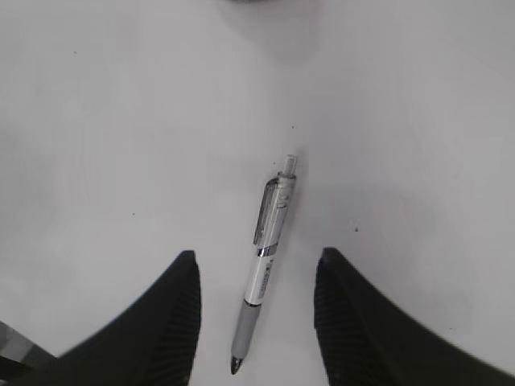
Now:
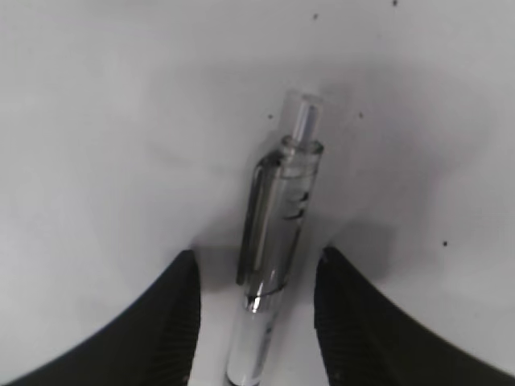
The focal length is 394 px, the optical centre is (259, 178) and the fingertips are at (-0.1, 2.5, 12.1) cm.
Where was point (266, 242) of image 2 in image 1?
[269, 219]
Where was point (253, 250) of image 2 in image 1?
[263, 223]
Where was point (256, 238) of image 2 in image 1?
[264, 218]
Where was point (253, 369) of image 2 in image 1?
[258, 292]
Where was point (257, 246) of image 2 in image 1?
[265, 222]
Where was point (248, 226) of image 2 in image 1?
[261, 212]
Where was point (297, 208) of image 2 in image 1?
[283, 203]
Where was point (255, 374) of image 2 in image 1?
[259, 296]
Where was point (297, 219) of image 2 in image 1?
[283, 208]
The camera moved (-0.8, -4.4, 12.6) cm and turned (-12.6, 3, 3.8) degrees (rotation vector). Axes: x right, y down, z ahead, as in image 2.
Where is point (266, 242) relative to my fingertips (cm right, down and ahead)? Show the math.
Match in image 1: (269, 219)
Lens distortion: small
Without the rotation = (269, 219) rotated by (12.6, -3, -3.8) degrees = (248, 132)
Disparity in y = 132 − 242 = -110 px
Pixels from centre = 132 − 178 = -46 px
Depth = (focal length × move down − pixels from centre × move ahead) / disparity = (394 × (-4.4) − (-46) × 12.6) / (-110) = (-1733.6 − (-579.6)) / (-110) = -1154 / (-110) = 10.5 cm
Right of the camera = (x − centre x) × depth / focal length = (266 − 259) × 10.5 / 394 = 0.2 cm
Down from the camera = (y − centre y) × depth / focal length = (242 − 178) × 10.5 / 394 = 1.7 cm
Offset = (right, down, depth) − fingertips = (0.2, 1.7, 10.5) − (-0.1, 2.5, 12.1) = (0.3, -0.8, -1.6) cm
Between the fingers? maybe
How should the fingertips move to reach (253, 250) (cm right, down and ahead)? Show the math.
Match in image 1: (263, 223)
Lens distortion: small
Without the rotation = (263, 223) rotated by (12.6, -3, -3.8) degrees = (242, 136)
Disparity in y = 136 − 250 = -114 px
Pixels from centre = 136 − 178 = -42 px
Depth = (focal length × move down − pixels from centre × move ahead) / disparity = (394 × (-4.4) − (-42) × 12.6) / (-114) = (-1733.6 − (-529.2)) / (-114) = -1204.4 / (-114) = 10.6 cm
Right of the camera = (x − centre x) × depth / focal length = (253 − 259) × 10.6 / 394 = -0.2 cm
Down from the camera = (y − centre y) × depth / focal length = (250 − 178) × 10.6 / 394 = 1.9 cm
Offset = (right, down, depth) − fingertips = (-0.2, 1.9, 10.6) − (-0.1, 2.5, 12.1) = (-0.1, -0.6, -1.5) cm
Between the fingers? maybe
